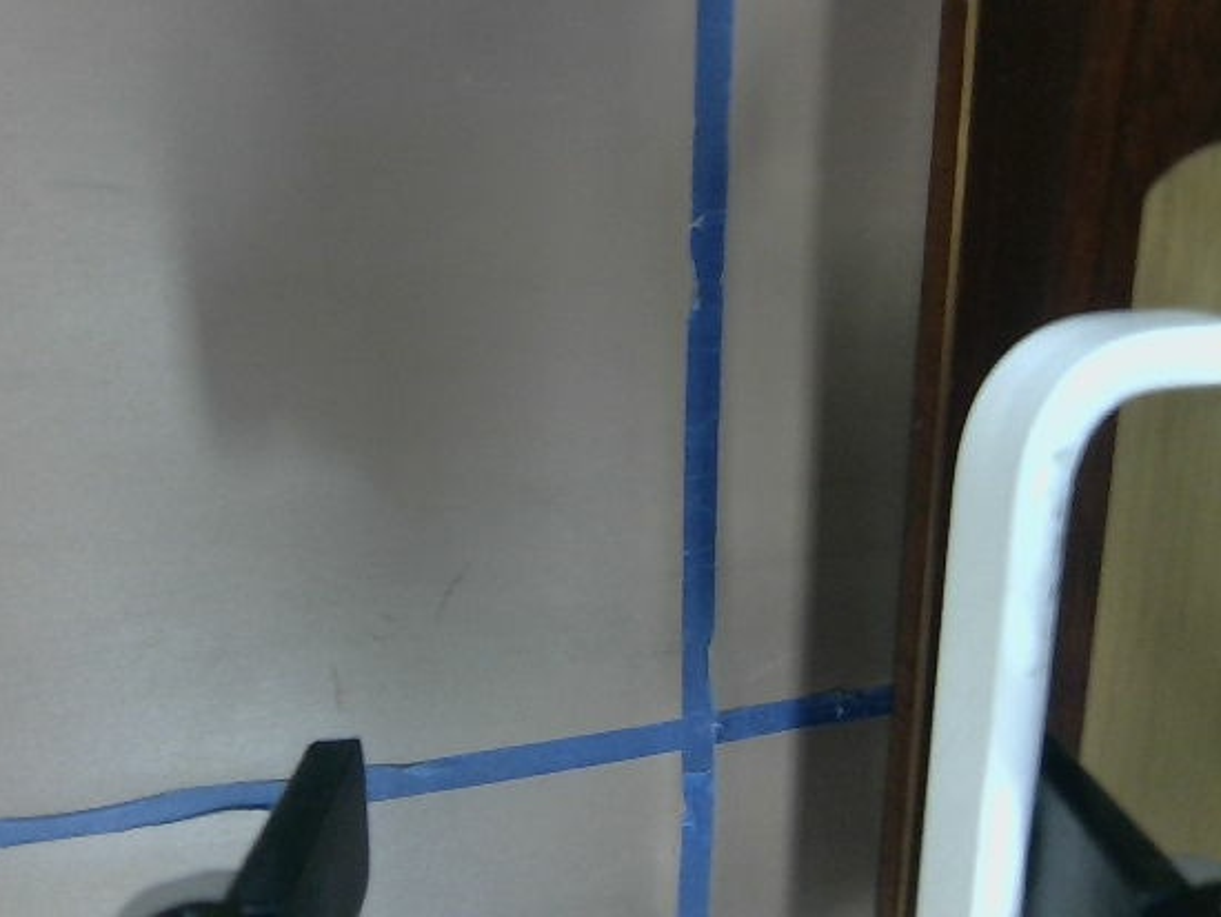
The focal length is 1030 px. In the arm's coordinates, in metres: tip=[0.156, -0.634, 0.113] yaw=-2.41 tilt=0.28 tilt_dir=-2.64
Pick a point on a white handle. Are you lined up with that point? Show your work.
White handle: at (1071, 371)
Where the gripper would land: (521, 532)
Error right in the picture ≈ 0.056 m
Error up in the picture ≈ 0.060 m
Picture right, in the arm's axes = (cos(yaw), sin(yaw)) = (cos(-2.41), sin(-2.41)) = (-0.744, -0.668)
Picture up, in the arm's axes = (-sin(yaw), cos(yaw)) = (0.668, -0.744)
Move = error right × picture right + error up × picture up = 0.056 × (-0.744, -0.668) + 0.060 × (0.668, -0.744) = (-0.002, -0.082) m
Goal = tip + move = (0.156, -0.634) + (-0.002, -0.082) = (0.154, -0.716) m
Length of the move = √((-0.002)² + (-0.082)²) = 0.082 m
Lined up (within 0.02 m)? 0.082 ≥ 0.02, so no
